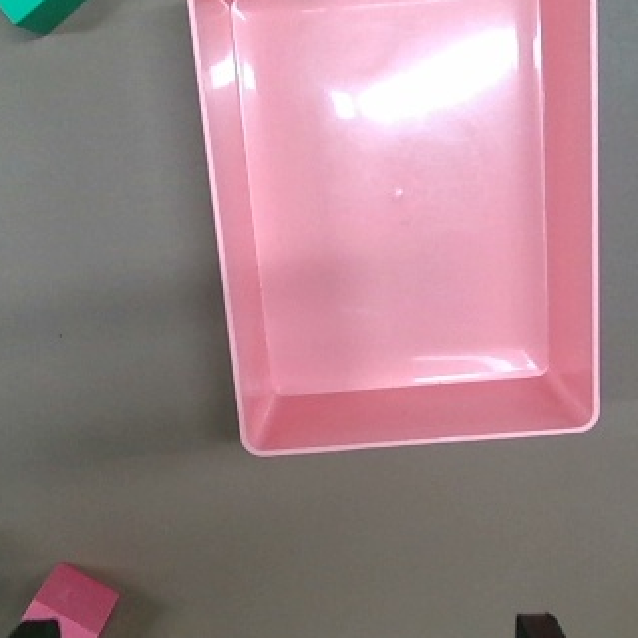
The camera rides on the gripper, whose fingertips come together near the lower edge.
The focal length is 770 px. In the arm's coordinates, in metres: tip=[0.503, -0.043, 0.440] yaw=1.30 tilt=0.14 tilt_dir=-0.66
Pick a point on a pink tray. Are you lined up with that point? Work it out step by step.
Pink tray: at (396, 185)
Spot straight below the gripper: (350, 286)
Gap right in the picture ≈ 0.035 m
Gap up in the picture ≈ 0.076 m
Picture right, in the arm's axes = (cos(yaw), sin(yaw)) = (cos(1.30), sin(1.30)) = (0.267, 0.964)
Picture up, in the arm's axes = (-sin(yaw), cos(yaw)) = (-0.964, 0.267)
Move = gap right * picture right + gap up * picture up = 0.035 * (0.267, 0.964) + 0.076 * (-0.964, 0.267) = (-0.064, 0.054) m
New position = tip + move = (0.503, -0.043) + (-0.064, 0.054) = (0.439, 0.011) m
Distance to move = sqrt((-0.064)^2 + 0.054^2) = 0.084 m
Lined up (within 0.02 m)? 0.084 >= 0.02, so no
